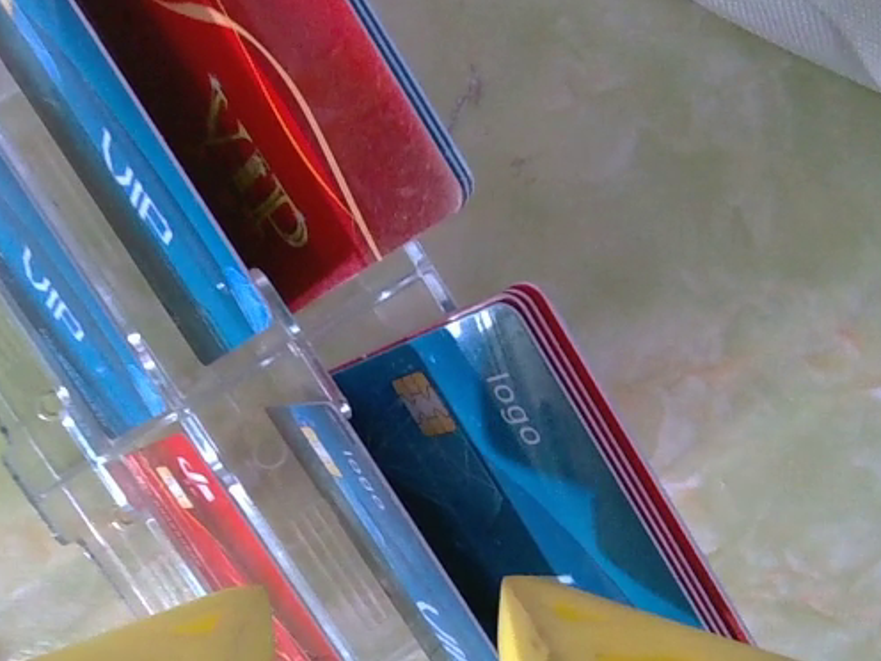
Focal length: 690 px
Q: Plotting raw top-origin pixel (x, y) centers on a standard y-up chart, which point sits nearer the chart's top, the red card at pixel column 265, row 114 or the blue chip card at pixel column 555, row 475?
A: the blue chip card
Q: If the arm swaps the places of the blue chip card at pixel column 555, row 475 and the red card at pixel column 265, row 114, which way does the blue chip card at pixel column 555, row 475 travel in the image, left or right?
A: left
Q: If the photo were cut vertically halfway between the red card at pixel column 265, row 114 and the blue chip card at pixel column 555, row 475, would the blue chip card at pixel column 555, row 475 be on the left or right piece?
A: right
